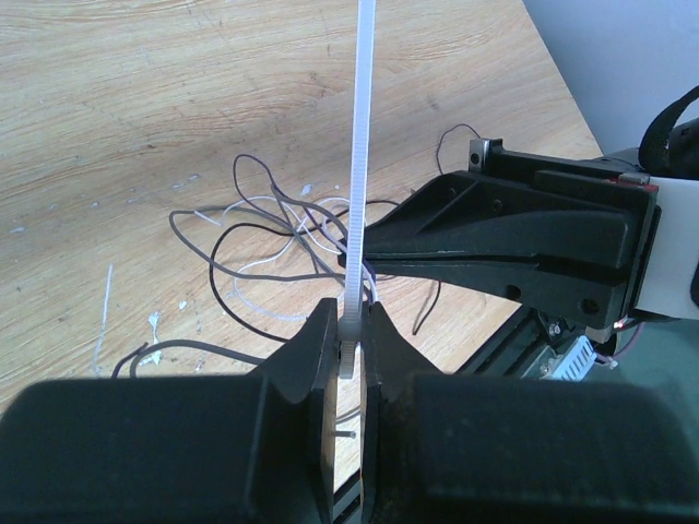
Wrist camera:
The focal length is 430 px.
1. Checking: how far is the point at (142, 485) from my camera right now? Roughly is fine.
29 millimeters
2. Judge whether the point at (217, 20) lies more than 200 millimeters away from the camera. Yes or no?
yes
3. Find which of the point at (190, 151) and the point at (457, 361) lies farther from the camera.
the point at (457, 361)
